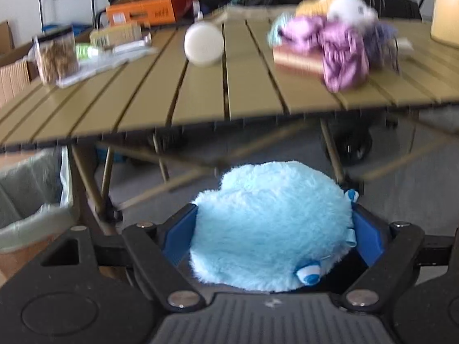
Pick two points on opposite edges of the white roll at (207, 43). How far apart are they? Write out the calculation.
Real size ≈ 6.1 cm
Opposite edges: (183, 43), (224, 43)
Apparent size = 224 - 183 = 41 px
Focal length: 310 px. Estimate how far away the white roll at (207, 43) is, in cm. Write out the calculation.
Distance from the camera = focal length * real size / apparent size = 310 * 6.1 / 41 = 46.1 cm
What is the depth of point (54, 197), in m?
0.550
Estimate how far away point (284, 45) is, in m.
0.400
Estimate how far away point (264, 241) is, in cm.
12.0
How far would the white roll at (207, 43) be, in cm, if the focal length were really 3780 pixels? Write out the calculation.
Distance from the camera = focal length * real size / apparent size = 3780 * 6.1 / 41 = 562.4 cm
